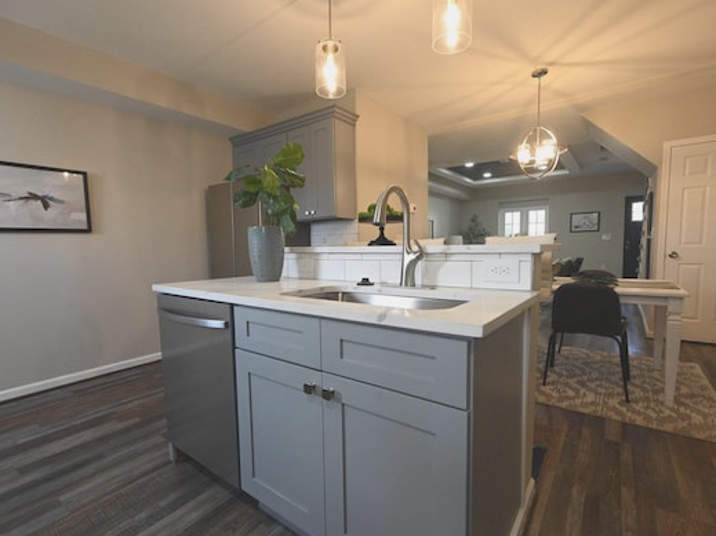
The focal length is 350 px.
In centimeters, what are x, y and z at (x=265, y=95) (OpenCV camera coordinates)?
(-90, -167, 342)

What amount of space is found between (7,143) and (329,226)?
253 cm

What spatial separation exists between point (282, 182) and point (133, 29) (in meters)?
1.69

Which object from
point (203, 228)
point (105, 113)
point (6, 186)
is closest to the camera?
point (6, 186)

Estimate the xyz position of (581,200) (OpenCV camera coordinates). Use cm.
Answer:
(502, -151, 805)

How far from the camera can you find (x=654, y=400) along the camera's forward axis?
7.75 ft

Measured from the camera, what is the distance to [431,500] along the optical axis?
3.02ft

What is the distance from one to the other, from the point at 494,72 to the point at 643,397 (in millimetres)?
2768

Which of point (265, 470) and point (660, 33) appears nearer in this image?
point (265, 470)

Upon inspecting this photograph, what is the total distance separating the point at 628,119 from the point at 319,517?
15.1 feet

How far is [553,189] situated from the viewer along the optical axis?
8357mm

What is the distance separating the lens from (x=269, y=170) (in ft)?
5.71

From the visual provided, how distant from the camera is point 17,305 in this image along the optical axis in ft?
8.38

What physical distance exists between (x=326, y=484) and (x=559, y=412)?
1778 mm

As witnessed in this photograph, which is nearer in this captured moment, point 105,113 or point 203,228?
point 105,113

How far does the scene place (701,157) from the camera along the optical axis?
137 inches

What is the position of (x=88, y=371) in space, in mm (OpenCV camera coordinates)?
(-2244, 864, 2884)

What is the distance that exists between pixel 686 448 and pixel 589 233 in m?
7.23

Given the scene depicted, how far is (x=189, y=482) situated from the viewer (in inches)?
63.6

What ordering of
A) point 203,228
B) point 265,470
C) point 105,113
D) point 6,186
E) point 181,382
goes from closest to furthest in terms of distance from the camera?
1. point 265,470
2. point 181,382
3. point 6,186
4. point 105,113
5. point 203,228

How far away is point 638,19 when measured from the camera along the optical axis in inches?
94.8

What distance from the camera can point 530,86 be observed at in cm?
337

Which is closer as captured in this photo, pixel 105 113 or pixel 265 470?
pixel 265 470
